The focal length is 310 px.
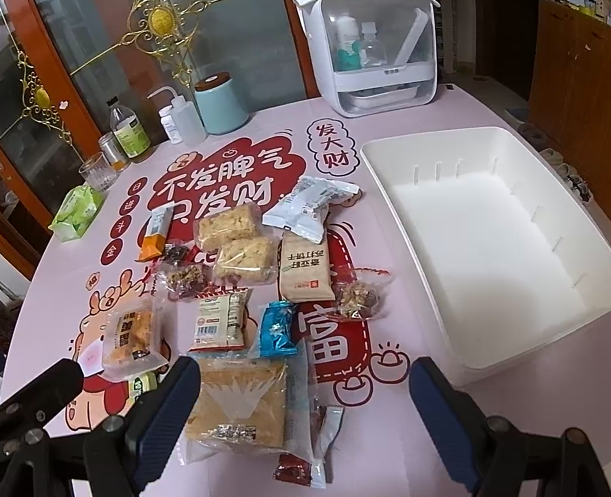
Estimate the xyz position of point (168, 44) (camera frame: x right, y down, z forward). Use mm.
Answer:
(-337, -519, 588)

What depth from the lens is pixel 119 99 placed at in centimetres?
67.2

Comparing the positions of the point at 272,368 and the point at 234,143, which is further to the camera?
the point at 234,143

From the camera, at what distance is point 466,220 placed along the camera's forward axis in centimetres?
38.8

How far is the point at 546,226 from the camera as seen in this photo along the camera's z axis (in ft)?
1.08

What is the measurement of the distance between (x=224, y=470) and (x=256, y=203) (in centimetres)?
38.9

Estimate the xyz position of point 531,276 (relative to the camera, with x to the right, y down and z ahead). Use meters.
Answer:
(0.289, 0.028, 0.313)

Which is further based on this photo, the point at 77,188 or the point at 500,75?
the point at 500,75

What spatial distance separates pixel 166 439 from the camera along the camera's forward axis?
7.4 cm

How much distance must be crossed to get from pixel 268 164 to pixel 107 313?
1.275 feet

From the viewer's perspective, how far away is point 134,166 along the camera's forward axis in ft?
2.36

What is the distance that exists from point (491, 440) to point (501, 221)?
1.315ft

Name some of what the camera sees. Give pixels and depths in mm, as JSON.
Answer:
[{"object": "large noodle pack", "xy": [241, 403], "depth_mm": 266}, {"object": "blue packet", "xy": [279, 330], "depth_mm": 307}, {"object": "tan cracker pack", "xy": [306, 270], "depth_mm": 361}, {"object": "white empty bin", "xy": [489, 247], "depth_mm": 354}]

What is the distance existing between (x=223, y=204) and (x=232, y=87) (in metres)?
0.33

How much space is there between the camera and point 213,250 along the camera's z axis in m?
0.43

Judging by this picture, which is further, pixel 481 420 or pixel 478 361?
pixel 478 361

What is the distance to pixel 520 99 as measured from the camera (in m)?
2.09

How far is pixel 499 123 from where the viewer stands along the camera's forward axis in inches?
21.43
